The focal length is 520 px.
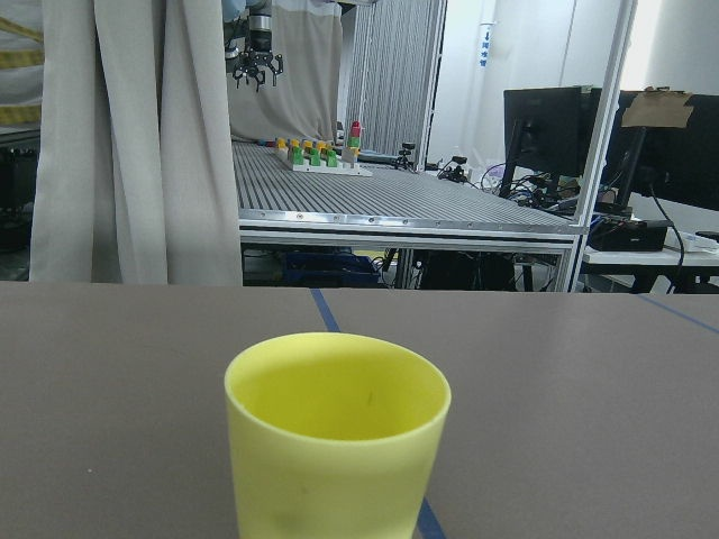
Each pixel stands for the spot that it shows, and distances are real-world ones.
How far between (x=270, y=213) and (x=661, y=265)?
3.467 feet

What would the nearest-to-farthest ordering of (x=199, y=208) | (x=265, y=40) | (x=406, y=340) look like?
(x=406, y=340), (x=199, y=208), (x=265, y=40)

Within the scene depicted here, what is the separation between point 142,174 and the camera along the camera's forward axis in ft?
3.083

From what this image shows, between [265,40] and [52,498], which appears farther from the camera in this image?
[265,40]

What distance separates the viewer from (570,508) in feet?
0.843

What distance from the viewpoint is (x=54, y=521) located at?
0.220 meters

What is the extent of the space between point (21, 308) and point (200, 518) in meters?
0.305

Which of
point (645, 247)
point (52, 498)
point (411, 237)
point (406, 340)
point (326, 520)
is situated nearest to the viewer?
point (326, 520)

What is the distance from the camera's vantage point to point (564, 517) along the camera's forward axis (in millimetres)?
250

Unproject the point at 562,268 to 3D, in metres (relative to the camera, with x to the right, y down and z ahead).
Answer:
(0.512, -0.009, 1.325)

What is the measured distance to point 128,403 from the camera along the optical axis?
0.313 meters

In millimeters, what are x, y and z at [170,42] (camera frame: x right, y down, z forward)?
(-341, -414, 937)

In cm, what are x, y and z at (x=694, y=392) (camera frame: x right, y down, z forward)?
(25.4, 9.1, 39.4)

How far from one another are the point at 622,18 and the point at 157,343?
1.265 m

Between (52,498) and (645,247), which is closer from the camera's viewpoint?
(52,498)

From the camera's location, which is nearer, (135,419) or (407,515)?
(407,515)

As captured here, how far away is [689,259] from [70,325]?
5.033 ft

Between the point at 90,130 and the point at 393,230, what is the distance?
0.626m

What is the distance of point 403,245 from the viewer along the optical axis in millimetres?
1186

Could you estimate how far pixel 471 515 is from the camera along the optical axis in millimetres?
246

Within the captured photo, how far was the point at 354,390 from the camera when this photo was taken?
22.3 cm

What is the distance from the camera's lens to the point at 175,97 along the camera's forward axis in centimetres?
96.0

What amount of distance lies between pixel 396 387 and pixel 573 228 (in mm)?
1200
